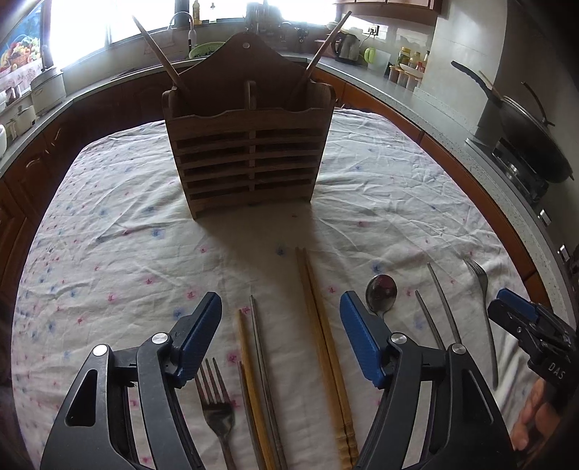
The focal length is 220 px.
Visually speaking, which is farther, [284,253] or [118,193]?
[118,193]

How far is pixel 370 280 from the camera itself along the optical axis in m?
0.205

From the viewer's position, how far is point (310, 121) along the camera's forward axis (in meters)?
0.182

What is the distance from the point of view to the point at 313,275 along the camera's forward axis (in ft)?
0.663

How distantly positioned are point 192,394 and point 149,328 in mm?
67

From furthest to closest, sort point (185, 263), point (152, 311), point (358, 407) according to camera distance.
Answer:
point (185, 263), point (152, 311), point (358, 407)

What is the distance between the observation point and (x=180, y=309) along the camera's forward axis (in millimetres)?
172

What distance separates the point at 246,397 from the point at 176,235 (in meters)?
0.171

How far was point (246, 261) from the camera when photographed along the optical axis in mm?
208

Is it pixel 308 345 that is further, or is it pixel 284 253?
pixel 284 253

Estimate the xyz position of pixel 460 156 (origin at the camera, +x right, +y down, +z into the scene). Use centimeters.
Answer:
(42.3, -18.8, 36.5)

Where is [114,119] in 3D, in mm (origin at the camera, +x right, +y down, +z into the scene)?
(-983, -704, 929)

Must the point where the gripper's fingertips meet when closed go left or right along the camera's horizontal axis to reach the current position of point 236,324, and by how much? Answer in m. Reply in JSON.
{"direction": "left", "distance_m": 0.034}

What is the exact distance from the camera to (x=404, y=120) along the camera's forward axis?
0.523 metres

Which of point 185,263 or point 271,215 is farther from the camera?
point 271,215

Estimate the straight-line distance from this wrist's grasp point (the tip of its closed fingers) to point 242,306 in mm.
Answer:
62

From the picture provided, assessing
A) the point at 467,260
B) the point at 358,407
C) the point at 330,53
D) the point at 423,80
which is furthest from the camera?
the point at 330,53

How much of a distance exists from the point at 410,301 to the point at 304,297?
0.367ft

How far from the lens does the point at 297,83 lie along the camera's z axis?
0.196m

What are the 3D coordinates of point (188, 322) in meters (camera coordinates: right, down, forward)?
(-0.039, 0.037, 0.086)

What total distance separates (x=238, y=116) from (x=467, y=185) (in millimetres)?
513

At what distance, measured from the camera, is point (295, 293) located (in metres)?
0.192

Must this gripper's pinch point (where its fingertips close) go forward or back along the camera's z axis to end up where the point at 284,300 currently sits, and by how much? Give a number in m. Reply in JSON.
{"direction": "forward", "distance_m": 0.056}

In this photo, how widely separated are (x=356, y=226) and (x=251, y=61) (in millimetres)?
214

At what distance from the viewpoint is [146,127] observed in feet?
1.228

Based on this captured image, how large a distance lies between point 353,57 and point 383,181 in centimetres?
130.4

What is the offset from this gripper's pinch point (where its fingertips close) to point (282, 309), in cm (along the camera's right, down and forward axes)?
(0.4, 2.6, 5.1)
